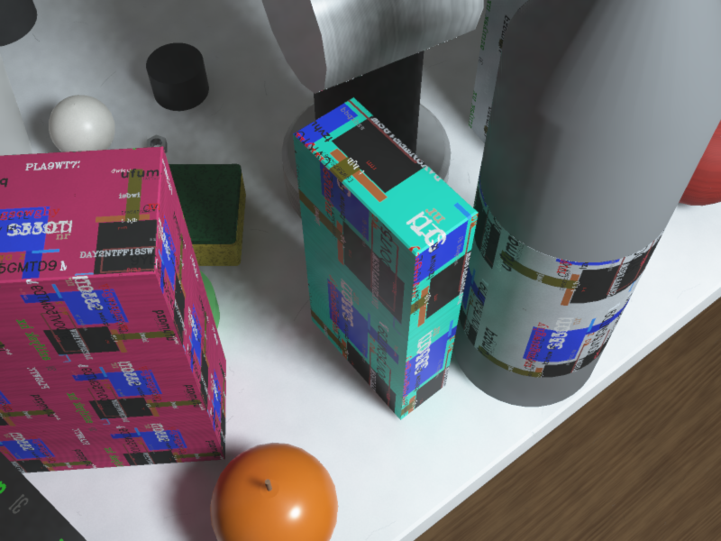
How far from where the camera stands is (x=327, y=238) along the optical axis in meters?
0.435

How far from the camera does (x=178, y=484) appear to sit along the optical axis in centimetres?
48.8

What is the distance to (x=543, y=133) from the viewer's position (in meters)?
0.328

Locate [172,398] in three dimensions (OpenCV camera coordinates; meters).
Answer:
(-0.089, 0.061, 0.422)

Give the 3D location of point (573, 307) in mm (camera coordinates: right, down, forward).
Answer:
(99, 17, 413)

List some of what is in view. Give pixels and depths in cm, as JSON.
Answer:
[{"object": "ball", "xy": [81, 124], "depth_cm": 57.6}, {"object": "box", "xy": [381, 253], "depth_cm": 38.9}]

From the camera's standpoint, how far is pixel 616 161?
32.3cm

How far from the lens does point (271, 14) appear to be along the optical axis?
1.564 feet

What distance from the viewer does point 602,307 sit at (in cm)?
41.9

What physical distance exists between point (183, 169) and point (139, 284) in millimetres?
242

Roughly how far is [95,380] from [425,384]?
7.12 inches

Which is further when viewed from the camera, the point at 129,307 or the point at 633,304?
the point at 633,304

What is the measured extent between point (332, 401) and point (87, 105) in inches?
10.02

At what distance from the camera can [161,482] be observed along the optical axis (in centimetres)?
48.8

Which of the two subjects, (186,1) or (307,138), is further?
(186,1)

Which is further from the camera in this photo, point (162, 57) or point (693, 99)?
point (162, 57)

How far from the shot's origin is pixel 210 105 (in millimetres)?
635

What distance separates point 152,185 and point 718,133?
0.355 meters
